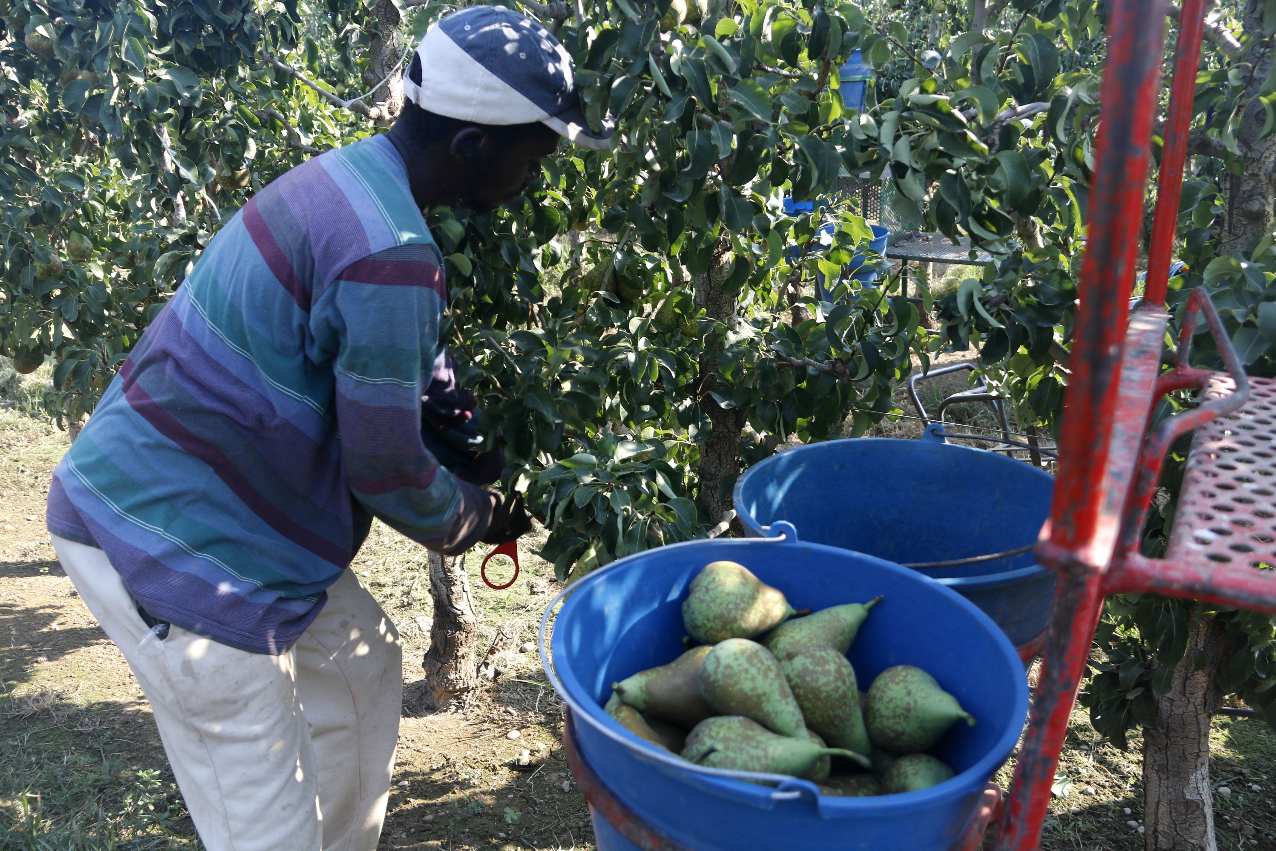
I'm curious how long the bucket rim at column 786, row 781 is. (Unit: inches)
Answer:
about 12.8 inches
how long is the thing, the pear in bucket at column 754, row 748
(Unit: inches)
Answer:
about 5.3 inches
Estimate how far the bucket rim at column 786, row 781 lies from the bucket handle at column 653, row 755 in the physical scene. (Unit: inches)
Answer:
about 3.6 inches
